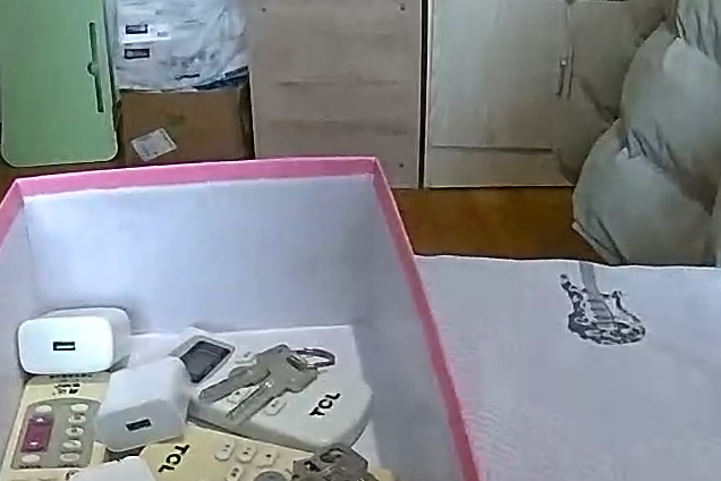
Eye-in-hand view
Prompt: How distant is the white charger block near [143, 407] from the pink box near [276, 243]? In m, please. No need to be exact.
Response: 0.13m.

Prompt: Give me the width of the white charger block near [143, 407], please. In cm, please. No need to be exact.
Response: 5cm.

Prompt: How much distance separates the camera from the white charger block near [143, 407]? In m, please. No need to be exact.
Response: 0.41m.

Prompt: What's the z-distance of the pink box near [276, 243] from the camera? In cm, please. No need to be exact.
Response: 49cm.

